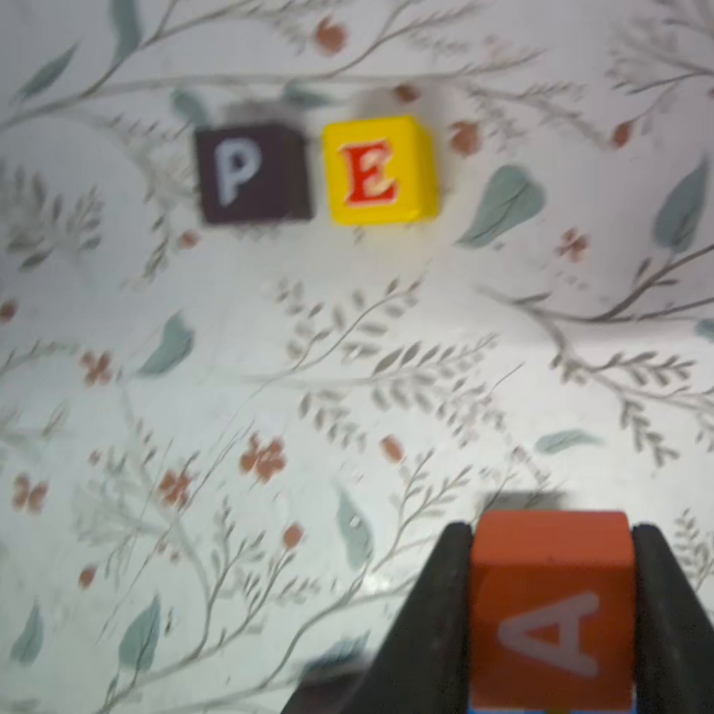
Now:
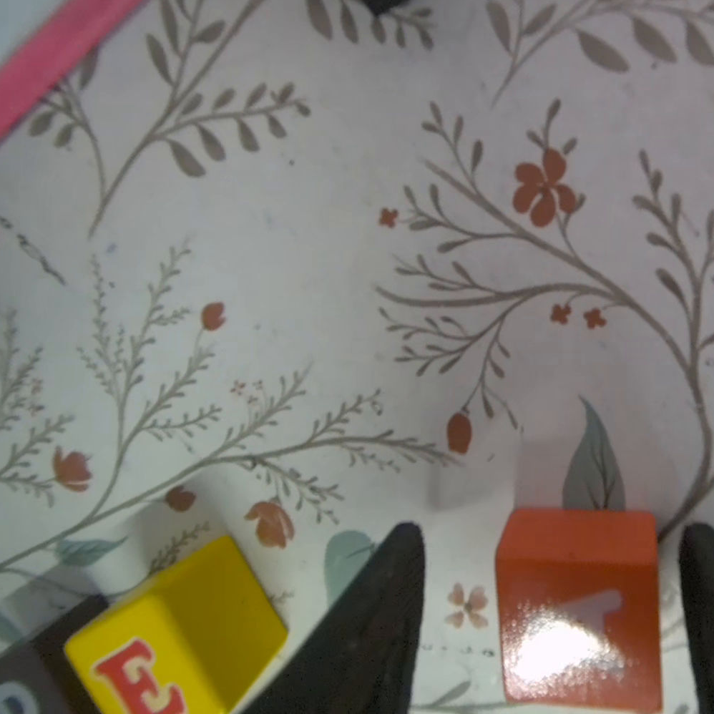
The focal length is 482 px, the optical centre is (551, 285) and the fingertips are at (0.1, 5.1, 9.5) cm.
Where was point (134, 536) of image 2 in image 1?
[355, 104]
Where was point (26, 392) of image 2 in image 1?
out of view
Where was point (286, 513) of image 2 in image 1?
[480, 136]
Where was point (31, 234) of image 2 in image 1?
out of view
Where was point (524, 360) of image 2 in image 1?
[681, 109]
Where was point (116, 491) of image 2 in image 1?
[359, 66]
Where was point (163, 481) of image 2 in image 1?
[400, 75]
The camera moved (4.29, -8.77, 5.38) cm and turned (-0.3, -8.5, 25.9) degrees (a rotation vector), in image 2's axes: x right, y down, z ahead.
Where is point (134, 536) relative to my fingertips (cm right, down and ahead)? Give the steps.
Same point in image 1: (355, 104)
Lens distortion: small, but non-square pixels can throw off triangulation
Estimated depth ~ 12.0 cm
Right of the camera ~ -10.4 cm
Down from the camera ~ 5.9 cm
Offset = (right, down, depth) - fingertips = (-10.4, 5.9, 12.0) - (0.1, 5.1, 9.5) = (-10.5, 0.8, 2.5) cm
Would closing now pinch that exact spot? no
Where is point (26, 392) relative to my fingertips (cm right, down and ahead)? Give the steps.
Same point in image 1: out of view, so can't triangulate
Estimated depth ~ 12.0 cm
Right of the camera ~ -13.1 cm
Down from the camera ~ 2.5 cm
Offset = (right, down, depth) - fingertips = (-13.1, 2.5, 12.0) - (0.1, 5.1, 9.5) = (-13.2, -2.6, 2.5) cm
Would closing now pinch that exact spot? no
